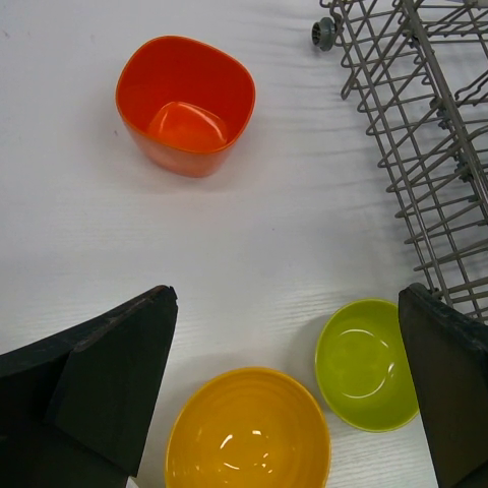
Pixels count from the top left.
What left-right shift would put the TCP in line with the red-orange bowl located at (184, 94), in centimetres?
It's 11.2 cm to the left.
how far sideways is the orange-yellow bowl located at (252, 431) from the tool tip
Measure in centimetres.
3.8 cm to the left or so.
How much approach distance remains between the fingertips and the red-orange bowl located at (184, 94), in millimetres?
289 mm from the fingertips.
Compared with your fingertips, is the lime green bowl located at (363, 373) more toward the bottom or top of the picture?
The lime green bowl located at (363, 373) is nearer the bottom of the picture than the fingertips.
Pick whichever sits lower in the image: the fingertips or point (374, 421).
In the image, point (374, 421) appears lower than the fingertips.
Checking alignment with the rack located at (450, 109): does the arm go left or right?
Right, as far as I can tell.
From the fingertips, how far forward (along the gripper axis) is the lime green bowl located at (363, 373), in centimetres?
About 6.7 cm, forward only.
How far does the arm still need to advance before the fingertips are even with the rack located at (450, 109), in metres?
The rack located at (450, 109): 0.189 m.
